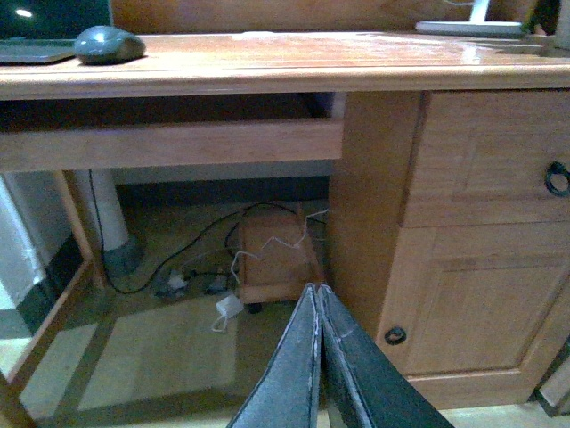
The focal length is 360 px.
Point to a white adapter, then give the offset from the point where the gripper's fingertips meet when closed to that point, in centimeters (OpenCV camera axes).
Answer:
[227,308], offset (-18.1, 24.6, 96.2)

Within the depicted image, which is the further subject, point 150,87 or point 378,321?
point 378,321

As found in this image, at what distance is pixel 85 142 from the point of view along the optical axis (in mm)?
385

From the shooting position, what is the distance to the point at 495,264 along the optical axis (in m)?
0.573

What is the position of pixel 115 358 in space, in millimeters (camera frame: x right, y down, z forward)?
(-450, 370, 931)

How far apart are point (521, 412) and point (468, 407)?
0.117 m

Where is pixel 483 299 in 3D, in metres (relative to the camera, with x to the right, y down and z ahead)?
(0.348, 0.142, 0.619)

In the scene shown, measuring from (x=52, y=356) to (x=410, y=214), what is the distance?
978 mm

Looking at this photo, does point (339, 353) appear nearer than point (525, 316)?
Yes

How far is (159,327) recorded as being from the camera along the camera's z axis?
1.017 m

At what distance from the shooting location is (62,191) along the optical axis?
3.196ft

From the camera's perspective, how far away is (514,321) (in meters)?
0.659

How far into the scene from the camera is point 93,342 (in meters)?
0.971

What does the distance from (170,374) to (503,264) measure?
79.0cm

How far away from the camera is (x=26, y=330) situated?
0.992 m

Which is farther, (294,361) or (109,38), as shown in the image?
(109,38)

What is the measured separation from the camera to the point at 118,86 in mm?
362

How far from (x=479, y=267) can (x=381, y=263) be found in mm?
155
